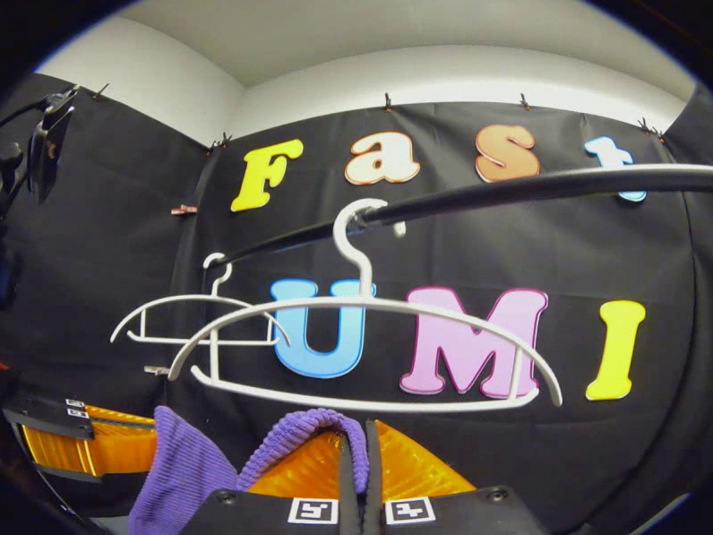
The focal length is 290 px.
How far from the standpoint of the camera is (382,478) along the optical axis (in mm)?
76

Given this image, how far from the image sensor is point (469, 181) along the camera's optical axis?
0.725 metres

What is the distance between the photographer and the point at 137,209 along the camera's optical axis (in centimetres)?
87.0

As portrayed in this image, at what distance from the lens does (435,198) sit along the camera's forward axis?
18.9 centimetres

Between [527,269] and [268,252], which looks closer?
[268,252]

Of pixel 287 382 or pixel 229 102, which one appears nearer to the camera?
pixel 287 382

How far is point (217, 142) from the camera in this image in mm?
1145

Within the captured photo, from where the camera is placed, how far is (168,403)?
33.45 inches

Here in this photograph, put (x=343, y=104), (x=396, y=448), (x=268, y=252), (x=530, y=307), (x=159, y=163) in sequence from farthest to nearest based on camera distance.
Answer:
(x=343, y=104), (x=159, y=163), (x=530, y=307), (x=268, y=252), (x=396, y=448)

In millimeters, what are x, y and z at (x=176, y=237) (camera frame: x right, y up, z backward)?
(-731, 156, -1001)

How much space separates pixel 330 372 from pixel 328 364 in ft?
0.084

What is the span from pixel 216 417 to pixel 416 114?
138.6 centimetres

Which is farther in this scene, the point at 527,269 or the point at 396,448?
the point at 527,269

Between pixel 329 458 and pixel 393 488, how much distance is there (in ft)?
0.111

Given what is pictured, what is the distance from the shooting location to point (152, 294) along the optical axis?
0.926m

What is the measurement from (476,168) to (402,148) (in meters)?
0.236

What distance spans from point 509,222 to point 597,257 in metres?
0.278

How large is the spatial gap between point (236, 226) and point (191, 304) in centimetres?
36.8

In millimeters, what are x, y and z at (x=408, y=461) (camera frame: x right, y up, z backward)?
(21, -86, -88)

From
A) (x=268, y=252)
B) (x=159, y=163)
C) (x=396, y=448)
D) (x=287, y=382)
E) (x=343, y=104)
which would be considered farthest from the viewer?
(x=343, y=104)

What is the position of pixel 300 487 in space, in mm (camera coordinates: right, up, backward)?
(-20, -84, -70)

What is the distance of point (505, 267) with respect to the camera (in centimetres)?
64.7

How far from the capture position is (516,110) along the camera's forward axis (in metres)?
0.730
